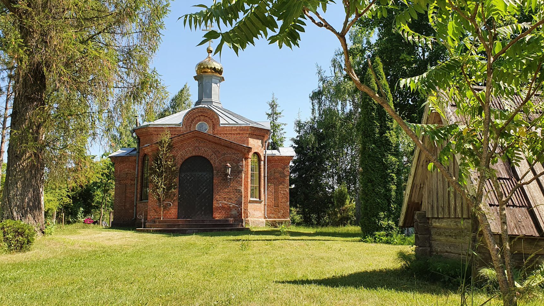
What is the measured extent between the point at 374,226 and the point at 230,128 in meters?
8.94

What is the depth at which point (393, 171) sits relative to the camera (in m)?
15.2

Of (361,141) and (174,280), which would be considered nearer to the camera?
(174,280)

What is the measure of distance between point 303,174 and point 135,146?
14473 mm

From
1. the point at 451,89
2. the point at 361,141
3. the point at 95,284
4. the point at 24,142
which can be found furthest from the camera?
the point at 361,141

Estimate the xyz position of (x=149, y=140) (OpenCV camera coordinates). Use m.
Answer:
(-6.29, -0.63, 20.33)

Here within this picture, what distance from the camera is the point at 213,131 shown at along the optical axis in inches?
800

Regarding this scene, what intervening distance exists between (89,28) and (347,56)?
426 inches

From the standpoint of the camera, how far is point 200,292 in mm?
5495

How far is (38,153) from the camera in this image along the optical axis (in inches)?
417

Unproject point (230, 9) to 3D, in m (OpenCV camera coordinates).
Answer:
(-0.23, -0.80, 2.21)

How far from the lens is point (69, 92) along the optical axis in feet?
34.9

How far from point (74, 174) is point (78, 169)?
0.23 metres

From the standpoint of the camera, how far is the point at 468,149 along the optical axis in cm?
335

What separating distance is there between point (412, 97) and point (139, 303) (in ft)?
56.1

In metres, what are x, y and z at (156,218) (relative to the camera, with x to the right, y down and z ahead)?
(-5.28, 2.99, 18.15)

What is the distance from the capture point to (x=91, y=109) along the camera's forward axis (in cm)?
1120

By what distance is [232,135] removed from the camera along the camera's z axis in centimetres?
2032

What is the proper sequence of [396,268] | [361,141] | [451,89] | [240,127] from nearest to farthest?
1. [451,89]
2. [396,268]
3. [361,141]
4. [240,127]

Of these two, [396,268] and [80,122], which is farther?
[80,122]

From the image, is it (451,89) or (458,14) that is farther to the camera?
(451,89)

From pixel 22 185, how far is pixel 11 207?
62 cm

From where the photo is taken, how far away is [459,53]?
3604mm
